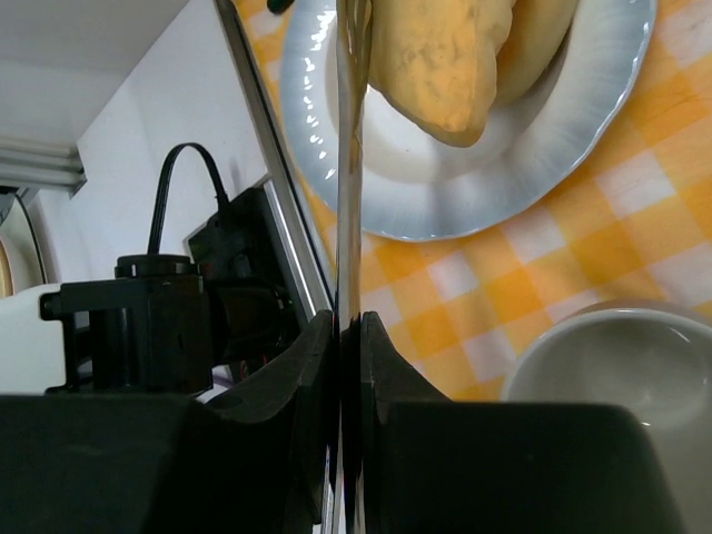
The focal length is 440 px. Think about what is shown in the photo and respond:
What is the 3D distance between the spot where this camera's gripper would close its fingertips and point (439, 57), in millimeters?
97

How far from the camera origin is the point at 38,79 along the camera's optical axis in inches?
16.72

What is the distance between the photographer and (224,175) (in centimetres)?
37.3

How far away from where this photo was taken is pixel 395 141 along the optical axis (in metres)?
0.27

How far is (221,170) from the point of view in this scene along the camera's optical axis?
0.38 meters

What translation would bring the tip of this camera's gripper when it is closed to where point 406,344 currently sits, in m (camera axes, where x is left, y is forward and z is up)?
(-0.031, 0.118, -0.030)

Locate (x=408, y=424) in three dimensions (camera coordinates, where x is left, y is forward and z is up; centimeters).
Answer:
(-0.3, 3.2, -1.2)

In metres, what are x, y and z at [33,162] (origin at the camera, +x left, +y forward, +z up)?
(0.383, 0.497, 0.116)

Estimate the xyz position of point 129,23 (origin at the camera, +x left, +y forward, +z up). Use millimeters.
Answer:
(218, 398, 221)

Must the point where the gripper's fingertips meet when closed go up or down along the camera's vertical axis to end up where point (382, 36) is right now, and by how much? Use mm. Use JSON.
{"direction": "up", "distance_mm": 99}

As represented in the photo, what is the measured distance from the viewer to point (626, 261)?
0.21 m

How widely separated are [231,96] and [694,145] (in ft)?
1.06

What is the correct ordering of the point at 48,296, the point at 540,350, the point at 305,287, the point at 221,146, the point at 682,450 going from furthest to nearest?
the point at 221,146 > the point at 305,287 > the point at 48,296 > the point at 682,450 > the point at 540,350

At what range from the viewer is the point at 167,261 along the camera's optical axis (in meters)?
0.24

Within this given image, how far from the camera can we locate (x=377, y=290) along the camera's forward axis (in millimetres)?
277

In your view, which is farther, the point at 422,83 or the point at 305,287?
the point at 305,287

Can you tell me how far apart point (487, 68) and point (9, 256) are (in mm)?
642

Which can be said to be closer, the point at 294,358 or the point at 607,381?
the point at 294,358

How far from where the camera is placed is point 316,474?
7.5 centimetres

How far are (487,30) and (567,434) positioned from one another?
15.9cm

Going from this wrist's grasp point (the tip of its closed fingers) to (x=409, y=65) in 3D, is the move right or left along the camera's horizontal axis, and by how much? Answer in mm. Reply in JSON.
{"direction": "right", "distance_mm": 21}

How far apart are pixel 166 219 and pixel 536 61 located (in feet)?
1.16

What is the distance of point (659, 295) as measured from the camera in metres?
0.20

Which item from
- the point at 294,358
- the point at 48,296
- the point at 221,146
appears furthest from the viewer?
the point at 221,146

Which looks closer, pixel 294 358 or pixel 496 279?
pixel 294 358

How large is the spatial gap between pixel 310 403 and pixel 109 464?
0.05 metres

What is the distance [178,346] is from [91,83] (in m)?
0.37
